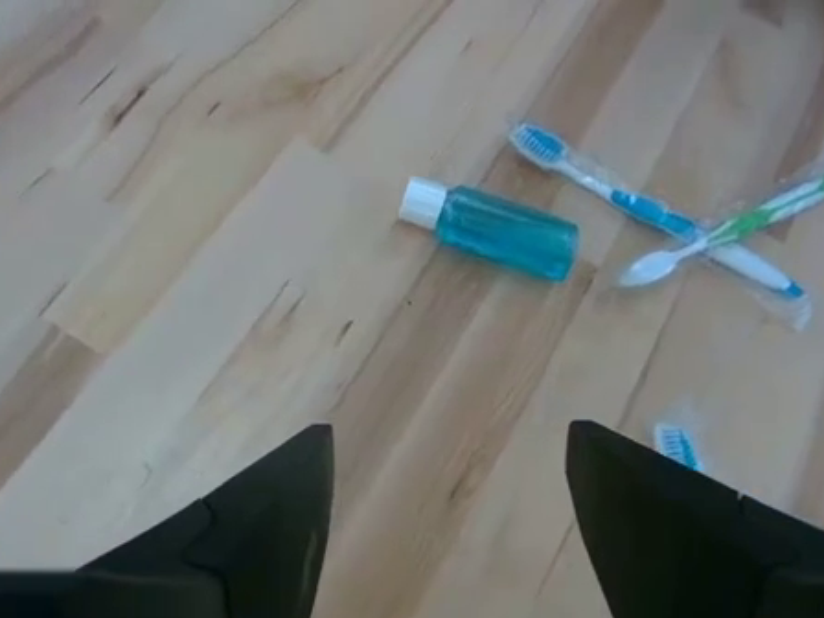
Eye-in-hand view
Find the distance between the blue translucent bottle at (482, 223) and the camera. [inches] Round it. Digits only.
12

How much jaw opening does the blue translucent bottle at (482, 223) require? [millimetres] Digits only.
31

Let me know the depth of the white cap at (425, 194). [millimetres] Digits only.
297

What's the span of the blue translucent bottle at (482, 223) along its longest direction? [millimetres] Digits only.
90

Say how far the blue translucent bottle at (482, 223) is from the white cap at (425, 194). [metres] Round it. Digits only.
0.03

